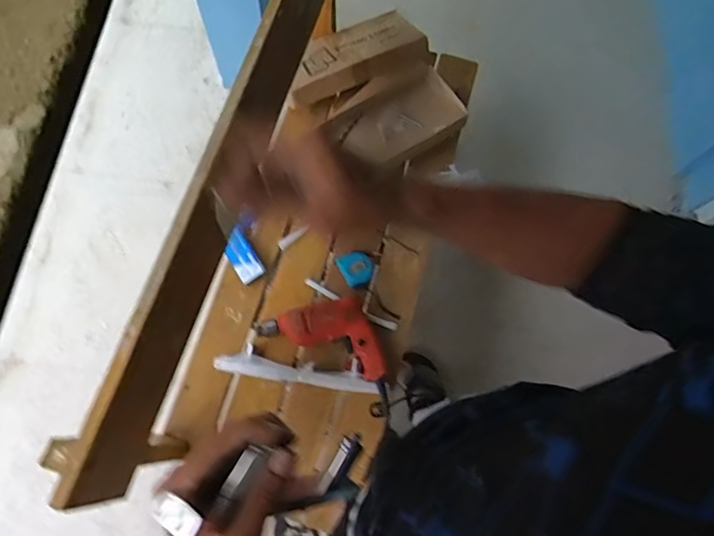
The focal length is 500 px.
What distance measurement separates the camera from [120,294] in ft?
4.79

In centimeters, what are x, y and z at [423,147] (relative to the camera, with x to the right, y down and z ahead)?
(15.3, -27.9, 116.1)

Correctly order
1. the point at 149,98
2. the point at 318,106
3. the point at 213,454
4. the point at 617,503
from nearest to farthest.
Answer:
the point at 617,503, the point at 213,454, the point at 318,106, the point at 149,98

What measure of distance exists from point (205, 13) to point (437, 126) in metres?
0.74

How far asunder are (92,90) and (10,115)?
0.43 meters

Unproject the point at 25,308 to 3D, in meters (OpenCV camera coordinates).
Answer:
(-0.961, 0.117, 1.450)

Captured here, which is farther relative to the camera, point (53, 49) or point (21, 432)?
point (53, 49)

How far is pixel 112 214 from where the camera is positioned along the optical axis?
1.53 meters

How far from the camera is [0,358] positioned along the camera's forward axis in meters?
1.43

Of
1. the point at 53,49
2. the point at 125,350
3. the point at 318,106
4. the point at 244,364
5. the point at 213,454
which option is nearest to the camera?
the point at 213,454

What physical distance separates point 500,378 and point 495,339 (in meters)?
0.12

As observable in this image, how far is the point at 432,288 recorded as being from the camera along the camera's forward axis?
1.41m

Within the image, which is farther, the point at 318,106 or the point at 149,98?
the point at 149,98

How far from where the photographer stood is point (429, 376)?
1387 millimetres

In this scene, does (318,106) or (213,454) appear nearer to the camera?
(213,454)

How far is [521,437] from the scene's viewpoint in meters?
0.39

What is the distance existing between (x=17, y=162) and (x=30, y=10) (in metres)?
0.71

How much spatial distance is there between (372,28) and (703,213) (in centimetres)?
118.9

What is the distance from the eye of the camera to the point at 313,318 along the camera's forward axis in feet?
3.16

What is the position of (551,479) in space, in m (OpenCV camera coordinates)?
(0.122, 0.132, 0.314)

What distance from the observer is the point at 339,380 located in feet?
3.18

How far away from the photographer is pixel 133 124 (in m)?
1.61

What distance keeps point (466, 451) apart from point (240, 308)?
70.9 centimetres
